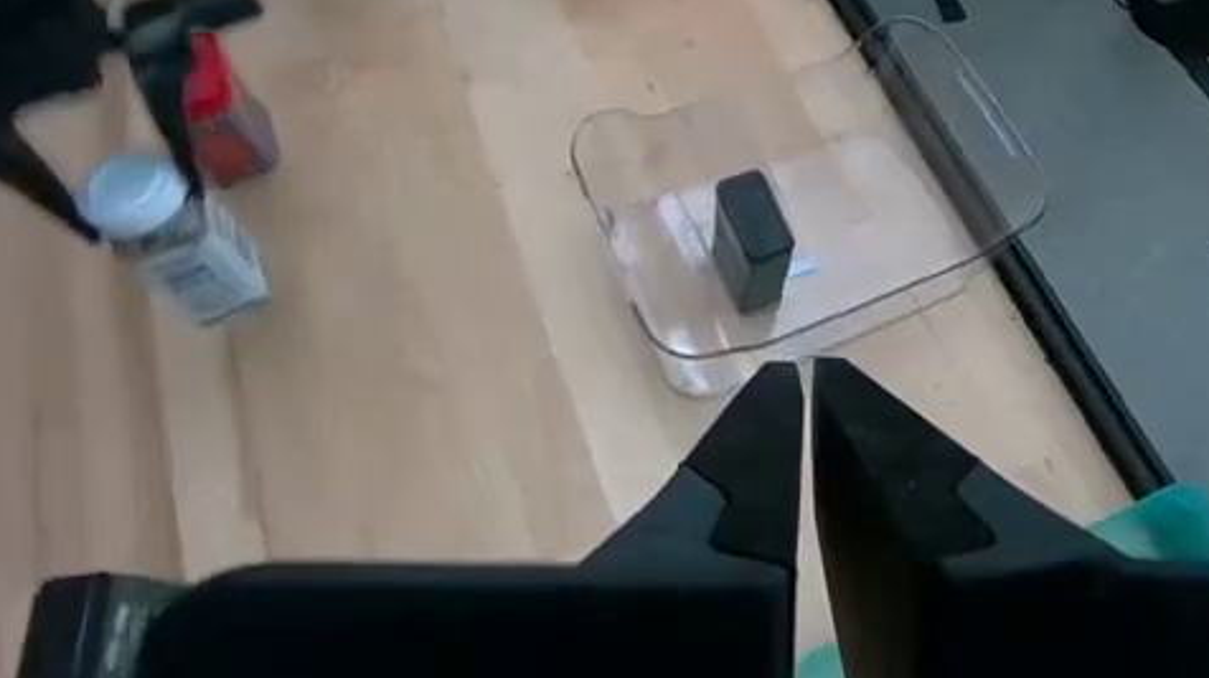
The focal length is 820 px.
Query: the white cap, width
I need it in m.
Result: 0.041
